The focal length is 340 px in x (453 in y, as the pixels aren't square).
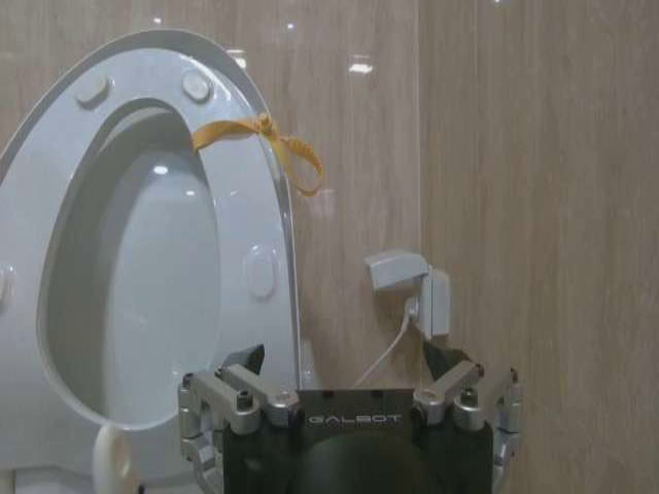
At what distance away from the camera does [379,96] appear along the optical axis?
2.364ft

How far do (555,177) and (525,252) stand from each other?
0.248 ft

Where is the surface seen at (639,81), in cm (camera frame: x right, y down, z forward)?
(24.1, -9.7, 25.8)

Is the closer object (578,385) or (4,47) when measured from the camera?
(578,385)

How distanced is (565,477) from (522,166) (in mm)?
258

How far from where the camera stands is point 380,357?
0.689 meters

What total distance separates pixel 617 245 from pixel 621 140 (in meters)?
0.066

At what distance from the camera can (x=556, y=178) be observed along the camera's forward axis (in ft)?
1.127

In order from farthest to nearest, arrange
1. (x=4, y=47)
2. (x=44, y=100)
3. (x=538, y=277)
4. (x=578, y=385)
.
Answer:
(x=4, y=47), (x=44, y=100), (x=538, y=277), (x=578, y=385)

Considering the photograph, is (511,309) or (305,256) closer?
(511,309)

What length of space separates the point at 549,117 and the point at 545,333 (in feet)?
0.577

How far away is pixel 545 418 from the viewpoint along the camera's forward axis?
0.359 metres

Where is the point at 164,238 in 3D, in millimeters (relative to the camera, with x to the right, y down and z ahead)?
(-230, -10, 451)

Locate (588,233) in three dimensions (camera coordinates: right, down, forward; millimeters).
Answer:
(238, -10, 305)

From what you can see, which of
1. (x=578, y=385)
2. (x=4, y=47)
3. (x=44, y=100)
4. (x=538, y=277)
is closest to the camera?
(x=578, y=385)

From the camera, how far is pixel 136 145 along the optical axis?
440 mm

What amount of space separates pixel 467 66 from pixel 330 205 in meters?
0.320

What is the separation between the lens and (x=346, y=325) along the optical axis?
2.283 feet

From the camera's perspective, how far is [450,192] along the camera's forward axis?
0.591 meters

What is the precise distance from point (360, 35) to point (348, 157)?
206 mm

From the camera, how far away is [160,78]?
1.383 feet

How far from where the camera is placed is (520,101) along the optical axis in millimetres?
400

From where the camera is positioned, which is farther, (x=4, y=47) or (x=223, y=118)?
(x=4, y=47)
